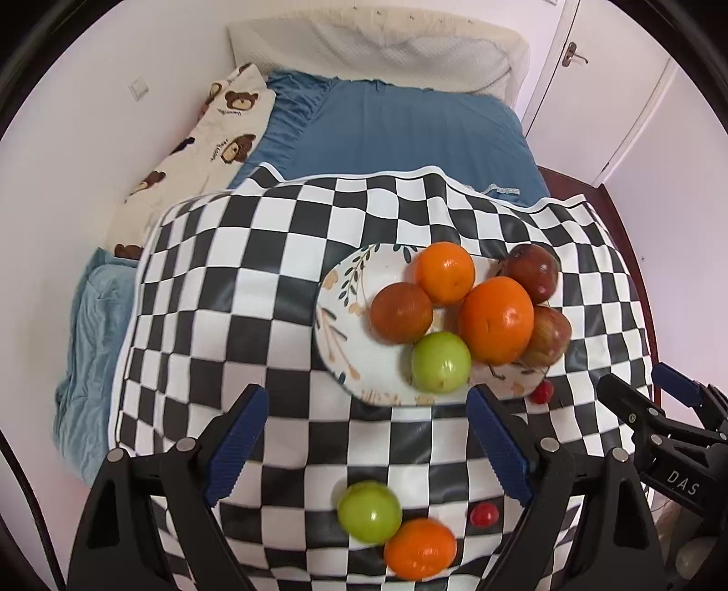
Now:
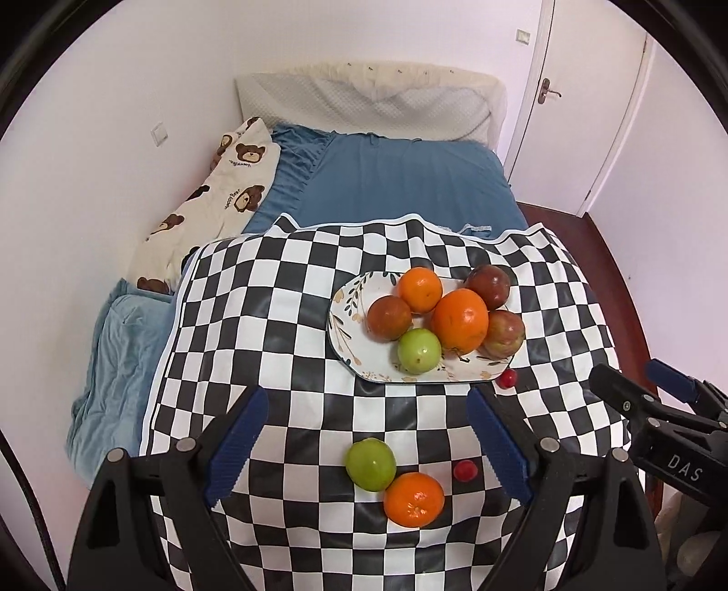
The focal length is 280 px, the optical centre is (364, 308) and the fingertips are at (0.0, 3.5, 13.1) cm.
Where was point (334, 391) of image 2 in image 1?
[322, 416]
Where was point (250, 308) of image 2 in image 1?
[209, 298]
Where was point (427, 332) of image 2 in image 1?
[453, 337]
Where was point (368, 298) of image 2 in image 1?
[372, 281]
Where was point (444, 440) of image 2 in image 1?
[462, 477]
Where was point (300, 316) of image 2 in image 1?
[277, 308]
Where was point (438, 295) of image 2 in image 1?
[469, 283]
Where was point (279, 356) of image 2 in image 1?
[247, 369]
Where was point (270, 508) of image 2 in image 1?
[250, 551]
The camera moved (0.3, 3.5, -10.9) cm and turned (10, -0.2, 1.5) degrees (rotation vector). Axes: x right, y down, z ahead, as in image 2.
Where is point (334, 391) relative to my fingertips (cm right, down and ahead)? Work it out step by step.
Match in image 1: (322, 416)
Lens distortion: small
Corrected for the turn = (322, 416) rotated by (-10, 0.2, -1.5) degrees = (323, 478)
Disparity in y = 478 - 391 = 87 px
Pixels from centre = 478 - 308 = 170 px
Depth = (focal length * move down - pixels from centre * move ahead) / disparity = (280 * 3.5 - 170 * (-10.9)) / 87 = (980 - (-1853)) / 87 = 2833 / 87 = 32.6 cm
Right of the camera ≈ -3.7 cm
Down from the camera ≈ 9.9 cm
Offset = (right, down, depth) - fingertips = (-3.7, 9.9, 32.6) - (0.0, 3.5, 13.1) = (-3.7, 6.4, 19.5) cm
Is that point where the fingertips would close? no
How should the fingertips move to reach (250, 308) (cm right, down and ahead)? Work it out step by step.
Match in image 1: (209, 298)
Lens distortion: noticeable, but triangulation still works here
Corrected for the turn = (209, 298) rotated by (-10, 0.2, -1.5) degrees = (209, 351)
Disparity in y = 351 - 308 = 43 px
Pixels from centre = 351 - 308 = 43 px
Depth = (focal length * move down - pixels from centre * move ahead) / disparity = (280 * 3.5 - 43 * (-10.9)) / 43 = (980 - (-468.7)) / 43 = 1448.7 / 43 = 33.7 cm
Right of the camera ≈ -14.6 cm
Down from the camera ≈ 0.0 cm
Offset = (right, down, depth) - fingertips = (-14.6, 0.0, 33.7) - (0.0, 3.5, 13.1) = (-14.6, -3.5, 20.6) cm
Is that point where the fingertips would close? no
